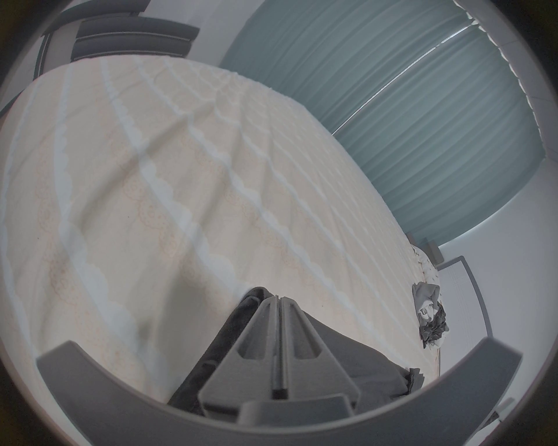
Q1. Estimate how far from the lens point (249, 243) is.
A) 81 mm B) 49 mm C) 135 mm
A1. C

Q2. I'd like to know the distance between point (340, 185) and point (240, 291).
A) 271 mm B) 391 mm C) 566 mm D) 817 mm
A2. B

Q3. Find the real distance, not the image one, between point (241, 138) and point (249, 243).
A) 116 mm B) 165 mm C) 234 mm
A3. B

Q4. Could you tell me how far apart point (384, 279) and point (378, 291) really are?
A) 34 mm B) 70 mm
A4. B

